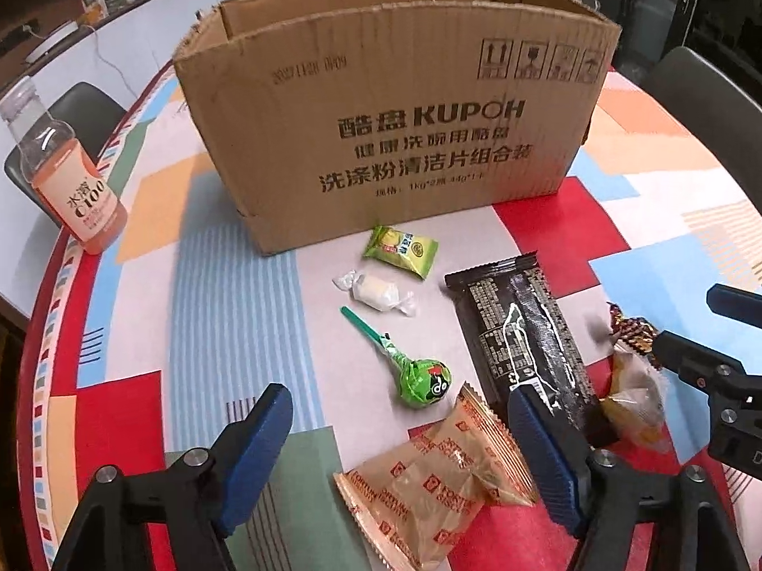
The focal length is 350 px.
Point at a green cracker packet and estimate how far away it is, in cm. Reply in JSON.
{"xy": [411, 252], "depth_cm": 20.7}
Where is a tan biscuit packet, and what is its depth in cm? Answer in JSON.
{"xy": [414, 497], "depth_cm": 12.2}
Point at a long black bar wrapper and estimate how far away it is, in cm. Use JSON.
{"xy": [514, 328], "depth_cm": 17.6}
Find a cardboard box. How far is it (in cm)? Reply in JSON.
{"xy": [361, 100], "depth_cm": 14.0}
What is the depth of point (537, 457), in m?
0.084
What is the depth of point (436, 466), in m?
0.126
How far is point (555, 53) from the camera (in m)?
0.131
